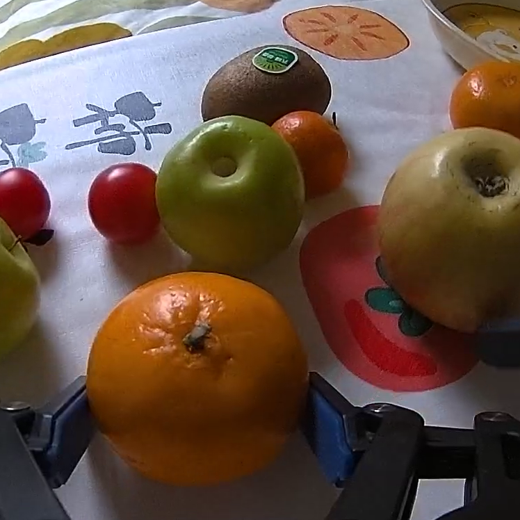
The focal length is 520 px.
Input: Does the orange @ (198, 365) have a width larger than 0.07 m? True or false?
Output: False.
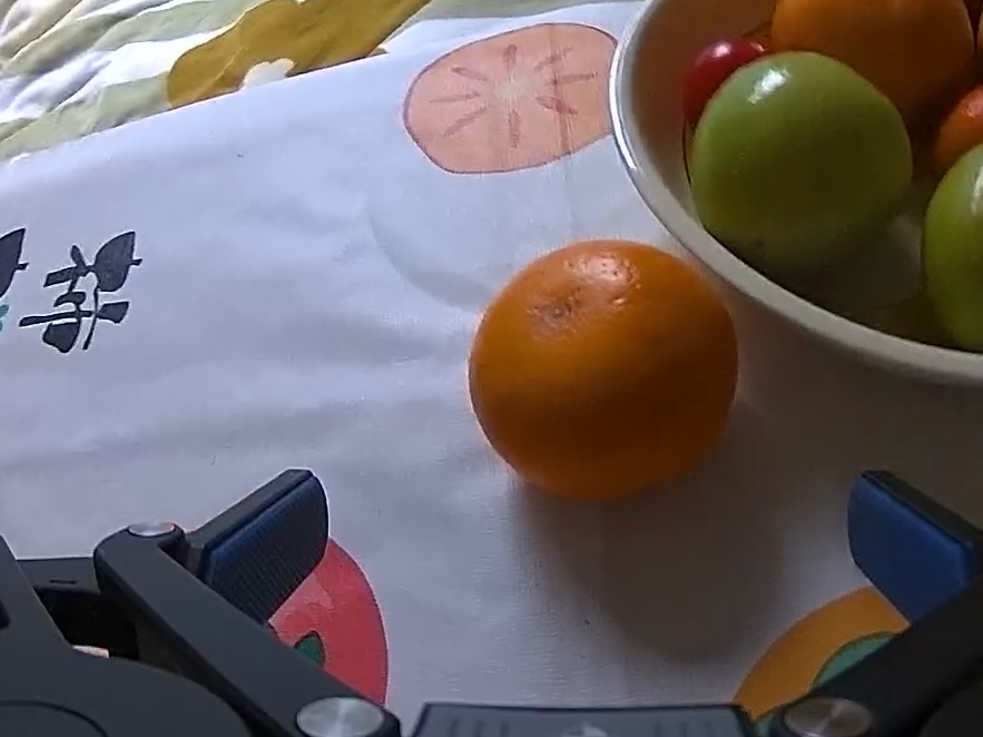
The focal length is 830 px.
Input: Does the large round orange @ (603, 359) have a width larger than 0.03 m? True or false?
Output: True.
